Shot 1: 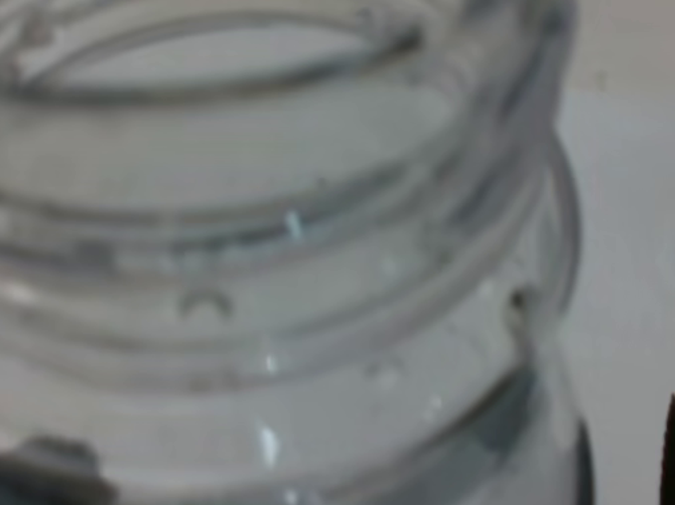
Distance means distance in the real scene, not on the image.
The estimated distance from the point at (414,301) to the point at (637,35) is 18.9 cm.
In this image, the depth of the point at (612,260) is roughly 28.1 cm.
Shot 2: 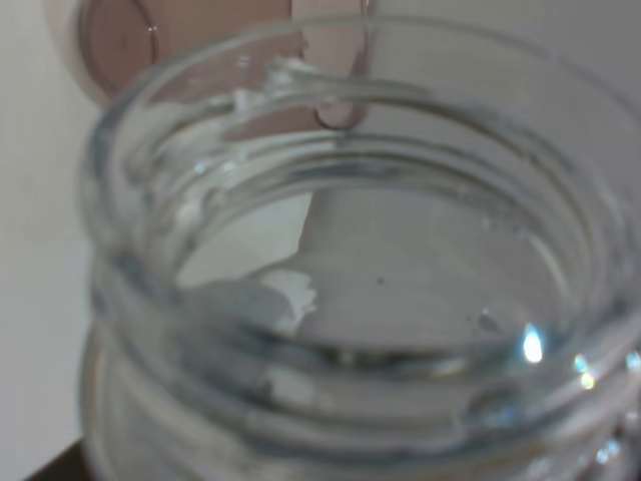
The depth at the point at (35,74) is 24.7 cm.
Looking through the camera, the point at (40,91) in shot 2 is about 25.1 cm away.
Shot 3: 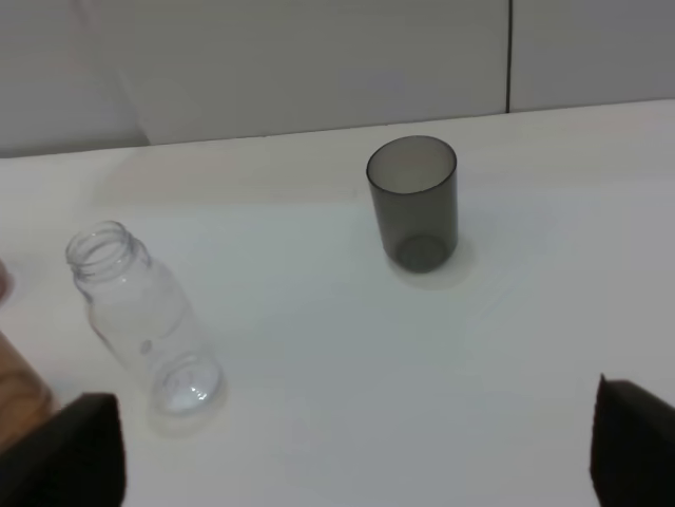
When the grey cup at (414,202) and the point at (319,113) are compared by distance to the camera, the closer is the grey cup at (414,202).
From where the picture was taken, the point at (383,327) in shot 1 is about 25.6 cm away.
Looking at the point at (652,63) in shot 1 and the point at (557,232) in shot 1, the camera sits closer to the point at (557,232) in shot 1.
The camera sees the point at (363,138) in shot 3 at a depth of 71.8 cm.
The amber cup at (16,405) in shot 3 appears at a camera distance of 47.6 cm.
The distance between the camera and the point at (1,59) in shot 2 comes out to 23.6 cm.
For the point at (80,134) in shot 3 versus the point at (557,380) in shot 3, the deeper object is the point at (80,134) in shot 3.
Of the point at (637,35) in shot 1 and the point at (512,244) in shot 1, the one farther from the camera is the point at (637,35) in shot 1.
